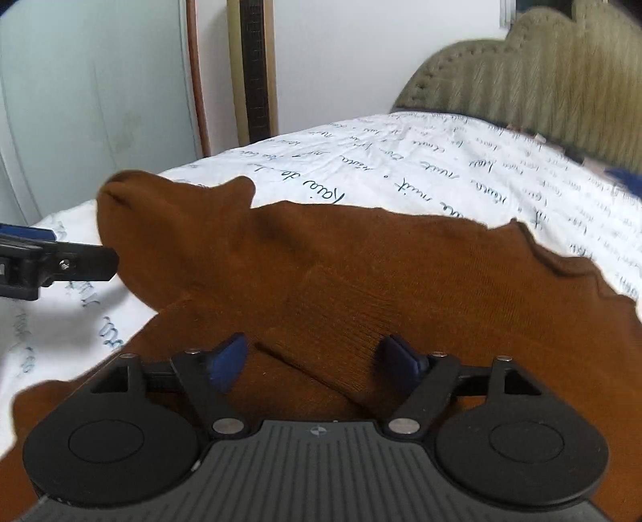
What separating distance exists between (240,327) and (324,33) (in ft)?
3.400

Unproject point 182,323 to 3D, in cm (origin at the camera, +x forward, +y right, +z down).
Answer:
(13.1, -6.5, 2.6)

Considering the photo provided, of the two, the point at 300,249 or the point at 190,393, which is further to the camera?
the point at 300,249

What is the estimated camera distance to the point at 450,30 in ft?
2.286

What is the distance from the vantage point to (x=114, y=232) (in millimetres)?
208

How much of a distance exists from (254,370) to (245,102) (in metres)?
0.832

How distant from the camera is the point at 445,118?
1.610 feet

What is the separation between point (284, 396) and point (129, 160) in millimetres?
824

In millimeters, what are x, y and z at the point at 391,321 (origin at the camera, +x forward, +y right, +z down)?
(153, 38, 28)

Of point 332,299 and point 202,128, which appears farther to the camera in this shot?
point 202,128

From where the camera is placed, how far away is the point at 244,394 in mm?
125

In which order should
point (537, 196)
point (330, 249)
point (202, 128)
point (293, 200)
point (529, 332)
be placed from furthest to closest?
point (202, 128) > point (537, 196) > point (293, 200) > point (330, 249) > point (529, 332)

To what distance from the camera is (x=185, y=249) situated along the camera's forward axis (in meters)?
0.183

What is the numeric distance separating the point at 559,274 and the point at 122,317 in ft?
1.045

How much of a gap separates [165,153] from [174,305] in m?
0.906

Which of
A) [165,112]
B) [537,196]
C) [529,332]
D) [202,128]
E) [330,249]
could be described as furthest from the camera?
[202,128]

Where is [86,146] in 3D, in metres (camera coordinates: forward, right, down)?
(0.493, -0.537, -0.284)

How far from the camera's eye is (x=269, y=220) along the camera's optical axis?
20.9 centimetres

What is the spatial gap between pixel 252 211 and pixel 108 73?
70.7 centimetres

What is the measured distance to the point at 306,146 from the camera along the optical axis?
0.385 m

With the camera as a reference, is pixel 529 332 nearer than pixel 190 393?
No

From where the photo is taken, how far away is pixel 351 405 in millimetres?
122

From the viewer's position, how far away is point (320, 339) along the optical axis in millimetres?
147
